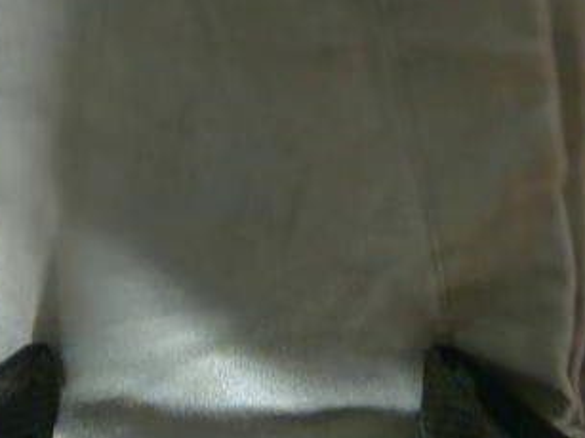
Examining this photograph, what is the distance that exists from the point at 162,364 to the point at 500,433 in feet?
0.17

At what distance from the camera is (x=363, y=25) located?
0.264ft

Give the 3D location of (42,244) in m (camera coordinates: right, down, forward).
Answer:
(-0.038, 0.004, 0.092)

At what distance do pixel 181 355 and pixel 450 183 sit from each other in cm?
4.9

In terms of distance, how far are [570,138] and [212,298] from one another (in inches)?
2.17

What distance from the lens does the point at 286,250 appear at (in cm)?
9.1

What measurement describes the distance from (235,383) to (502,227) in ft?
0.16

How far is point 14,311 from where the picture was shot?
97 millimetres

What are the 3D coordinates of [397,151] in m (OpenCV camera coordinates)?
(0.014, -0.009, 0.086)

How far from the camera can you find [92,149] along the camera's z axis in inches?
3.41

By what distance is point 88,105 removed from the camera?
8.4 cm

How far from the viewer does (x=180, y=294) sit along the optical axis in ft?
0.31

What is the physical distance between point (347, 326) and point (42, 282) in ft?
0.16

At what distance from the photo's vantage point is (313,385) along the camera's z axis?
0.329 ft

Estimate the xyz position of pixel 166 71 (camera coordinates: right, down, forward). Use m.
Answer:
(-0.017, -0.020, 0.083)

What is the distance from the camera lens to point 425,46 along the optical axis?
3.20 inches

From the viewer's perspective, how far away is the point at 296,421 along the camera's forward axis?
0.10 meters

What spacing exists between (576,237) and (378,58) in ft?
0.12
